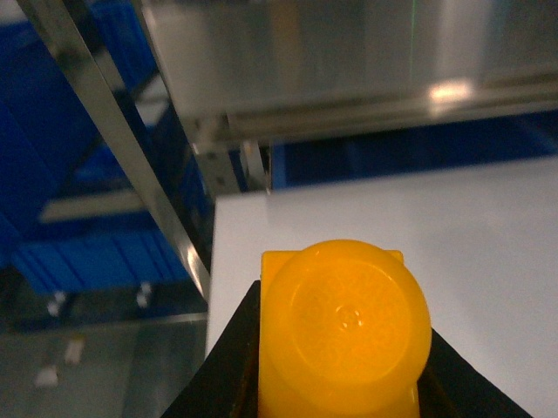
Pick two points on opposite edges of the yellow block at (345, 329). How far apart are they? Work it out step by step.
True size ≈ 3.1 cm
Edge pixels: (260, 329), (431, 329)
Apparent size = 431 - 260 = 171 px
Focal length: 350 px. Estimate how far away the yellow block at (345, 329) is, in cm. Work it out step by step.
Depth = focal length * true size / apparent size = 350 * 3.1 / 171 = 6.3 cm
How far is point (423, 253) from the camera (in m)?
0.290
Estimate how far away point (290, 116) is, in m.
0.283
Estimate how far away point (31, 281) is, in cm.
84.3
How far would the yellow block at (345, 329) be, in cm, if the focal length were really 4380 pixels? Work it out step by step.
Depth = focal length * true size / apparent size = 4380 * 3.1 / 171 = 79.4 cm
